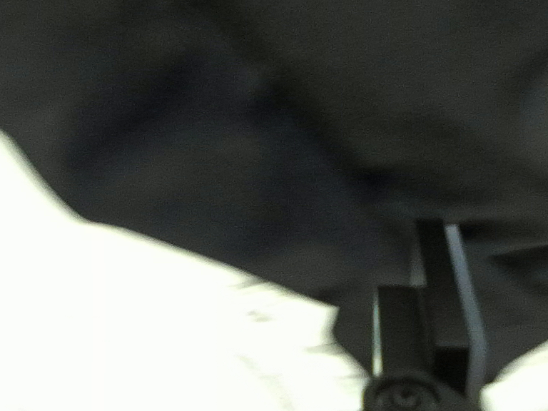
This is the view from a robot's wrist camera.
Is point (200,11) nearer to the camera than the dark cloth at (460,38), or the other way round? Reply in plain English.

The dark cloth at (460,38) is the nearer one.

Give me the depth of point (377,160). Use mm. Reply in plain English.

269 mm from the camera.

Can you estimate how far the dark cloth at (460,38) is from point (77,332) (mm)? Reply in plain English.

About 292 mm, straight-line.

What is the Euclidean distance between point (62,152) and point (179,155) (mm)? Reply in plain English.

Straight line: 56 mm.

